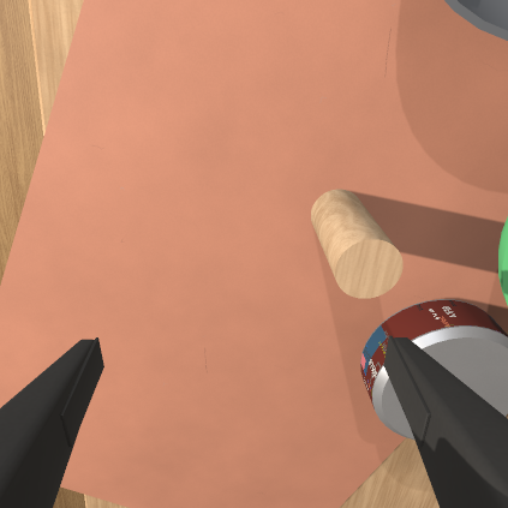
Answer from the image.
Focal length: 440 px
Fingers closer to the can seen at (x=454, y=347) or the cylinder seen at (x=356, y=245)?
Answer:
cylinder
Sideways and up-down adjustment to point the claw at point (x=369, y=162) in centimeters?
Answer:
6.4 to the right, then 0.9 up
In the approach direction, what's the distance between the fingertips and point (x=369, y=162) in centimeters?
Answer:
13.9
